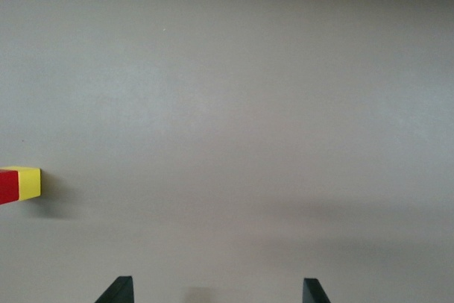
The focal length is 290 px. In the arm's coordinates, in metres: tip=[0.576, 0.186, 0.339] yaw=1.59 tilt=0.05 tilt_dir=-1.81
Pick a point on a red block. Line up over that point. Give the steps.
Red block: pixel (7, 186)
Spot straight below the gripper: (241, 193)
Offset right in the picture: about -0.358 m
Offset up in the picture: about 0.026 m
Picture right, in the arm's axes = (cos(yaw), sin(yaw)) = (cos(1.59), sin(1.59)) = (-0.019, 1.000)
Picture up, in the arm's axes = (-sin(yaw), cos(yaw)) = (-1.000, -0.019)
Move = offset right * picture right + offset up * picture up = -0.358 * (-0.019, 1.000) + 0.026 * (-1.000, -0.019) = (-0.019, -0.358) m
New position = tip + move = (0.576, 0.186) + (-0.019, -0.358) = (0.557, -0.172) m
Length of the move = sqrt((-0.019)^2 + (-0.358)^2) = 0.359 m
Already lined up (within 0.02 m)? 0.359 >= 0.02, so no
